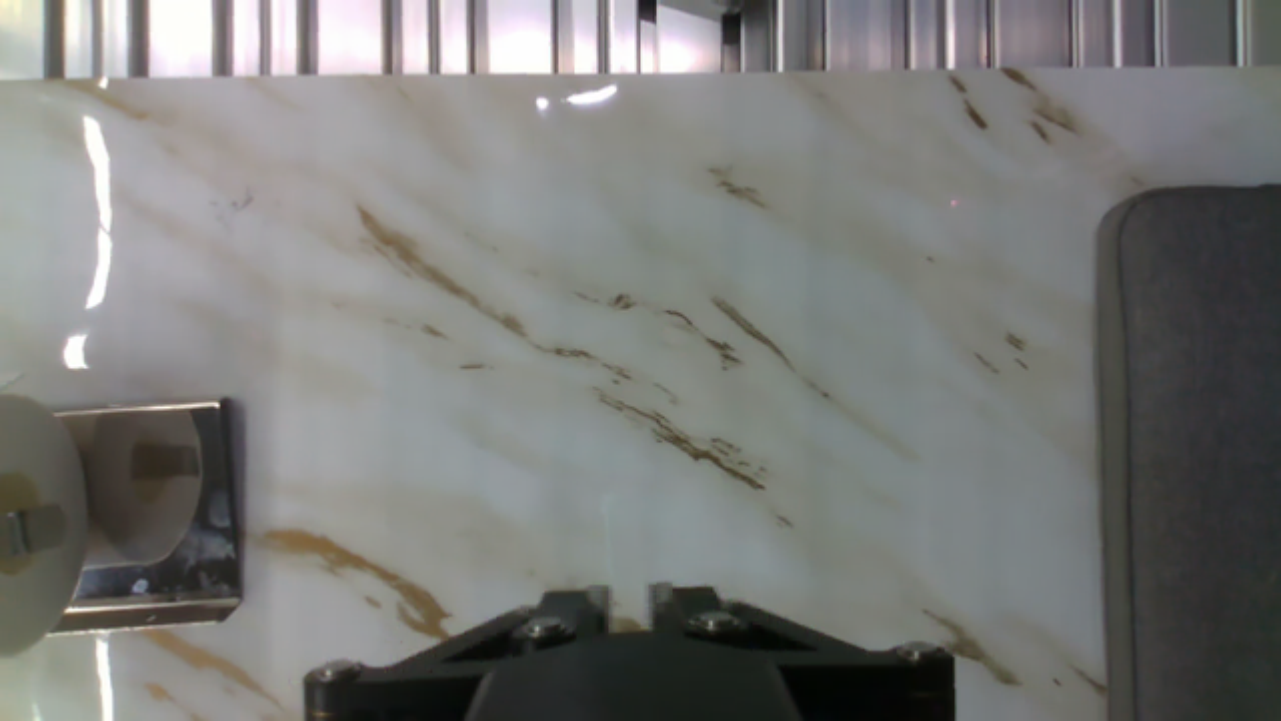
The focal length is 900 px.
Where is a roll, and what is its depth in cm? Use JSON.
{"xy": [43, 471], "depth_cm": 38.5}
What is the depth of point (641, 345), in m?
0.43
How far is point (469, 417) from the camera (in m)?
0.43
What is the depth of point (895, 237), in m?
0.43
